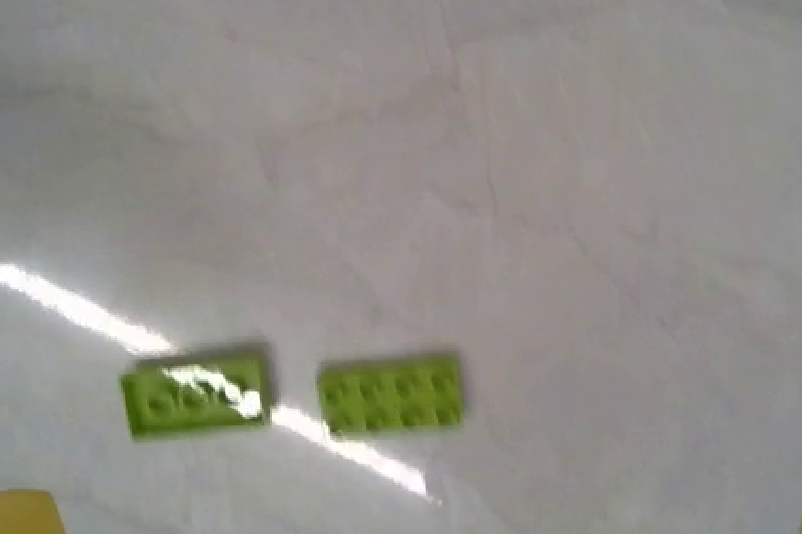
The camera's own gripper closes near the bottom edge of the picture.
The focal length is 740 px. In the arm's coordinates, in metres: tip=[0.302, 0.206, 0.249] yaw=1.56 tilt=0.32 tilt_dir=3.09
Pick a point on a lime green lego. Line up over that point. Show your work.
Lime green lego: pixel (395, 395)
Spot straight below the gripper: (419, 250)
Offset right in the image ≈ -0.012 m
Offset up in the image ≈ -0.064 m
Image right, in the arm's axes = (cos(yaw), sin(yaw)) = (cos(1.56), sin(1.56)) = (0.011, 1.000)
Image up, in the arm's axes = (-sin(yaw), cos(yaw)) = (-1.000, 0.011)
Move = offset right × image right + offset up × image up = -0.012 × (0.011, 1.000) + (-0.064) × (-1.000, 0.011) = (0.064, -0.013) m
New position = tip + move = (0.302, 0.206) + (0.064, -0.013) = (0.366, 0.193) m
Distance to move = √(0.064² + (-0.013)²) = 0.065 m
Lined up already (within 0.02 m)? 0.065 ≥ 0.02, so no
